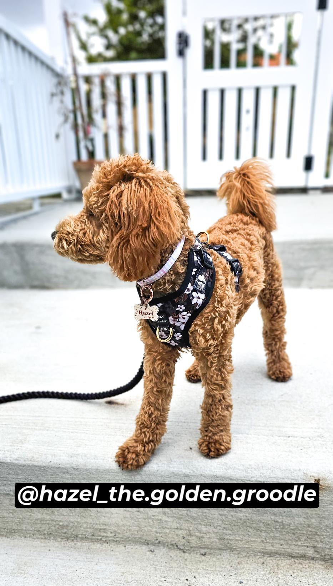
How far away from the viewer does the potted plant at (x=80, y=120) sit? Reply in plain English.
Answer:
2.6 m from the camera.
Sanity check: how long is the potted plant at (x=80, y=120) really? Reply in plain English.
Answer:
Somewhere around 0.9 m.
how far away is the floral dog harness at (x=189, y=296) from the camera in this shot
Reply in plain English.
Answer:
I'd estimate 0.8 m.
